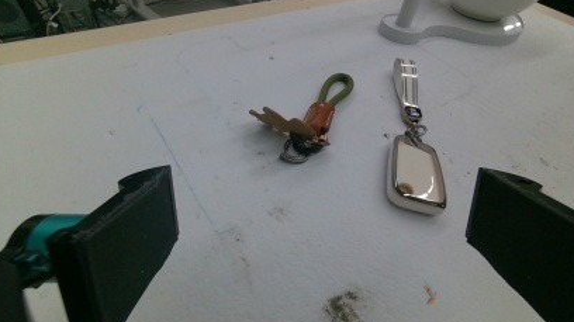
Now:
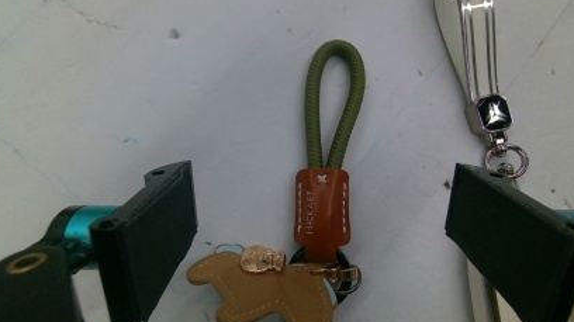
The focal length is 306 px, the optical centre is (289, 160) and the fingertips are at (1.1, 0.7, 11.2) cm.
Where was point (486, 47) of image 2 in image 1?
[412, 90]
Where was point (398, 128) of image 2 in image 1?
[365, 110]
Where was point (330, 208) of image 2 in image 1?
[322, 115]
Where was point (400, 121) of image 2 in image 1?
[366, 108]
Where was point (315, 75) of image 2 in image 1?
[329, 82]
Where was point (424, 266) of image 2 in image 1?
[365, 159]
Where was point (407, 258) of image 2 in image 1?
[356, 154]
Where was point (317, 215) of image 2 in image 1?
[315, 115]
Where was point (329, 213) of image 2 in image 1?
[321, 116]
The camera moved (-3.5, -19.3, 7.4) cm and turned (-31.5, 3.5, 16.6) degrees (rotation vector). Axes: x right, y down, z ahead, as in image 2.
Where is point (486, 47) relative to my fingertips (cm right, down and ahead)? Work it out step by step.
Match in image 1: (412, 90)
Lens distortion: small
Corrected for the turn = (412, 90) rotated by (31.5, -3.5, -16.6) degrees = (370, -181)
Shift in y = -181 - 47 = -228 px
Pixels from centre = -181 - 160 = -341 px
Depth = (focal length * move down - pixels from centre * move ahead) / shift = (306 * (-19.3) - (-341) * 7.4) / (-228) = (-5905.8 - (-2523.4)) / (-228) = -3382.4 / (-228) = 14.8 cm
Right of the camera = (x - centre x) * depth / focal length = (486 - 289) * 14.8 / 306 = 9.5 cm
Down from the camera = (y - centre y) * depth / focal length = (47 - 160) * 14.8 / 306 = -5.5 cm
Offset = (right, down, depth) - fingertips = (9.5, -5.5, 14.8) - (1.1, 0.7, 11.2) = (8.4, -6.2, 3.6) cm
Between the fingers? no
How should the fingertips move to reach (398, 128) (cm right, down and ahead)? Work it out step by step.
Match in image 1: (365, 110)
Lens distortion: small
Corrected for the turn = (365, 110) rotated by (31.5, -3.5, -16.6) degrees = (314, -125)
Shift in y = -125 - 128 = -253 px
Pixels from centre = -125 - 160 = -285 px
Depth = (focal length * move down - pixels from centre * move ahead) / shift = (306 * (-19.3) - (-285) * 7.4) / (-253) = (-5905.8 - (-2109)) / (-253) = -3796.8 / (-253) = 15.0 cm
Right of the camera = (x - centre x) * depth / focal length = (398 - 289) * 15.0 / 306 = 5.3 cm
Down from the camera = (y - centre y) * depth / focal length = (128 - 160) * 15.0 / 306 = -1.6 cm
Offset = (right, down, depth) - fingertips = (5.3, -1.6, 15.0) - (1.1, 0.7, 11.2) = (4.2, -2.3, 3.8) cm
Between the fingers? no
